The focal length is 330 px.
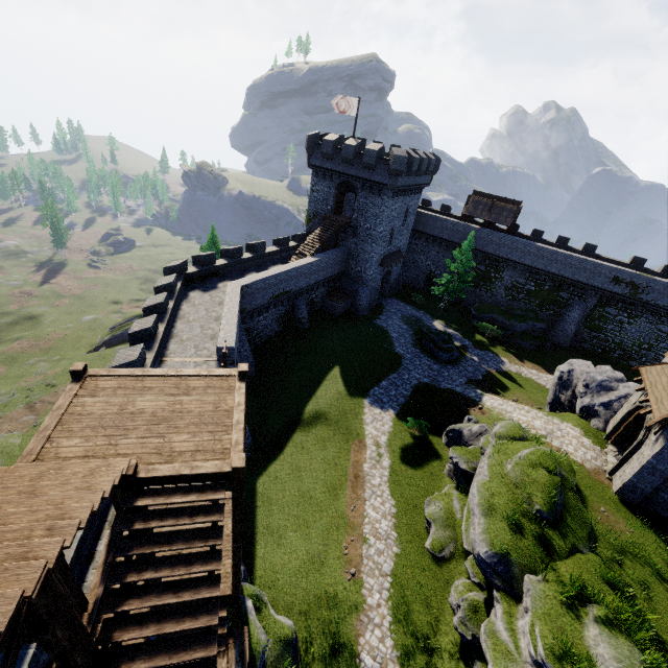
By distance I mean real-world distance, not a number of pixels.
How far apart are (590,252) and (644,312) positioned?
9.03m

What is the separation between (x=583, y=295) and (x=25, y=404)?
228 feet

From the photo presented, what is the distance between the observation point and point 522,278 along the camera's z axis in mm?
42312

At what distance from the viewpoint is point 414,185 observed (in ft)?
121

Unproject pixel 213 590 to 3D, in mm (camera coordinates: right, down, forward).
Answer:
(-2106, 4477, 5836)

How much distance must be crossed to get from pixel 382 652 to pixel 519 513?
8.40 meters

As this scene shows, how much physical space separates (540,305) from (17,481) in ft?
160

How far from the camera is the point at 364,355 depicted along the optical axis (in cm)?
3222

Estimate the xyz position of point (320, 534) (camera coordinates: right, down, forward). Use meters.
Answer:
(-0.73, 11.19, 18.59)

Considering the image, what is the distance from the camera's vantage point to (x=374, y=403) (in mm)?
26781

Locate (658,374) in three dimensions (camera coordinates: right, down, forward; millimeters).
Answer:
(18102, 2245, 18656)

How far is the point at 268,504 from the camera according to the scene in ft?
67.2

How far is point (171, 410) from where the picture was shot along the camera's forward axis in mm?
7781

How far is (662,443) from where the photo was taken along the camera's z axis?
16047mm

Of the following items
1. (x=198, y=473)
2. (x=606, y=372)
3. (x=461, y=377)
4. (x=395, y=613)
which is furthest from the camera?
(x=461, y=377)

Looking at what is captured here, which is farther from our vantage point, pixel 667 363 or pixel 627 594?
pixel 667 363

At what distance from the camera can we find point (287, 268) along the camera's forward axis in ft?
98.7

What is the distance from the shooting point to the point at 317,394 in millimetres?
27641

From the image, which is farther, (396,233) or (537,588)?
(396,233)

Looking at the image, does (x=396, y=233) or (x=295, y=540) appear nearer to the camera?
(x=295, y=540)

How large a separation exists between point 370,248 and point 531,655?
107 ft

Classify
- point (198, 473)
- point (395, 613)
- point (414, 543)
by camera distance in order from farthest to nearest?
point (414, 543), point (395, 613), point (198, 473)

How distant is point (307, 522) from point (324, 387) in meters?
10.9
